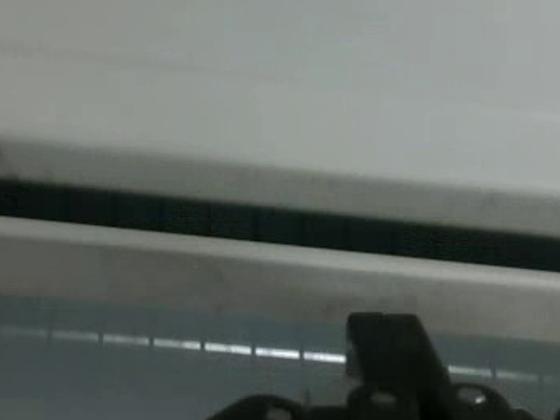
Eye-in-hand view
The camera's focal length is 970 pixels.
What's the range from the camera to pixel 152,28?
A: 19.9 cm
B: 61.9 cm
C: 35.1 cm

A: 19.9 cm

Report the depth value at pixel 295,269.
A: 18.4 cm
B: 78.1 cm
C: 48.2 cm
D: 29.8 cm

A: 18.4 cm

Range to pixel 250,107?
A: 19.5 cm
B: 28.2 cm

A: 19.5 cm

What is the distance between the camera and pixel 285,55?
A: 10.4 cm
B: 20.2 cm
C: 5.3 cm
D: 2.7 cm

B: 20.2 cm

